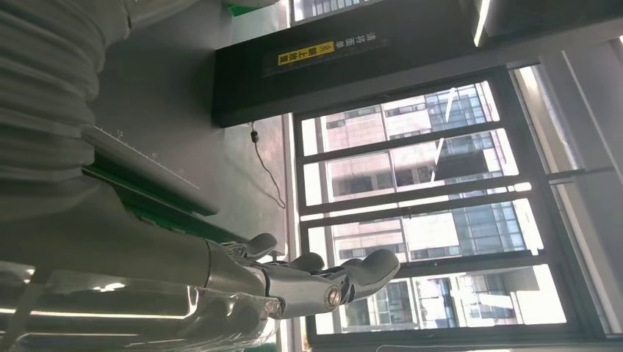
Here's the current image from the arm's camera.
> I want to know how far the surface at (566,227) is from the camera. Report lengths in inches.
80.9 inches
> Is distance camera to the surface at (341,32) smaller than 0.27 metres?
No
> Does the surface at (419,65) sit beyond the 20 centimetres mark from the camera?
Yes
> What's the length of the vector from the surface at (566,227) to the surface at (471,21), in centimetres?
225.0 centimetres
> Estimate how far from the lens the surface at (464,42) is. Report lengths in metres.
0.420 metres
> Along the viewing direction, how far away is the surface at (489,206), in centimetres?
229.1 centimetres
